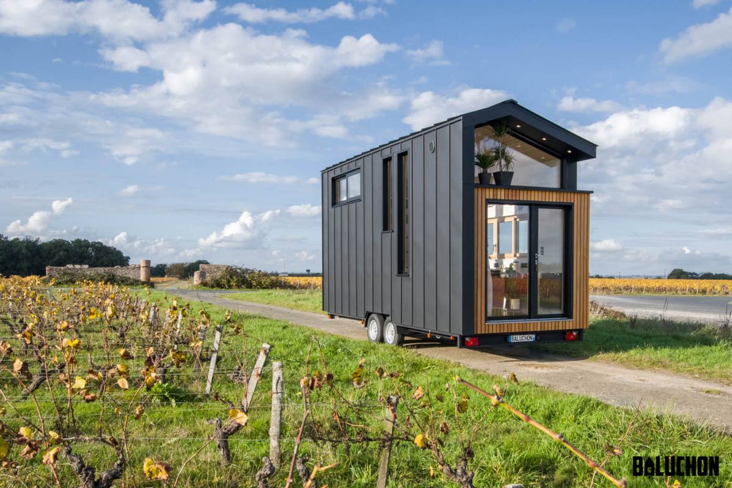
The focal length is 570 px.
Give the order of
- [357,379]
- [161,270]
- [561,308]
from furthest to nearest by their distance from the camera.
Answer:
1. [161,270]
2. [561,308]
3. [357,379]

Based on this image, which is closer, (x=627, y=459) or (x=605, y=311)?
(x=627, y=459)

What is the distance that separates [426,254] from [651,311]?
13602 millimetres

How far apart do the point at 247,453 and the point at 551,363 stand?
563 centimetres

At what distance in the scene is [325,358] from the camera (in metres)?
8.47

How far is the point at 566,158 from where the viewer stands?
998 centimetres

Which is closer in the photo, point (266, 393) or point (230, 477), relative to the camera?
point (230, 477)

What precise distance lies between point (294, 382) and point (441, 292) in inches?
119

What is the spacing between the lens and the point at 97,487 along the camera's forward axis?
3137mm

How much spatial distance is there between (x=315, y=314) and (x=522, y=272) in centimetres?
880

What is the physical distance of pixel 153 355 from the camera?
14.6 feet

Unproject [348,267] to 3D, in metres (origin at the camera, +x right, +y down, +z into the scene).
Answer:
(-0.37, 0.50, 12.09)

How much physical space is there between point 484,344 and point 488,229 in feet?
5.83

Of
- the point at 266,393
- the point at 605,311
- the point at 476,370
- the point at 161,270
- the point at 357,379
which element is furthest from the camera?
the point at 161,270

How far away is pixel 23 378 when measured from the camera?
6.64 meters

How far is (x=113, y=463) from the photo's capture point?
4.41 m

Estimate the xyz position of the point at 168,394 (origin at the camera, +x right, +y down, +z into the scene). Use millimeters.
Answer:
(-2137, 1630, 6199)

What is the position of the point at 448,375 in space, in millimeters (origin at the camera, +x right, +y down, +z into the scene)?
(1029, 1640, 7105)

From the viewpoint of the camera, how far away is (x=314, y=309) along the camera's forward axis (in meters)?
18.5

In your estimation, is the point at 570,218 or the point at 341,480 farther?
the point at 570,218

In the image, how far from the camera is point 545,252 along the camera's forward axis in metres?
9.60

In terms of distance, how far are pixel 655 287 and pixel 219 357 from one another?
129 ft

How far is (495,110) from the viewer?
8.93 meters
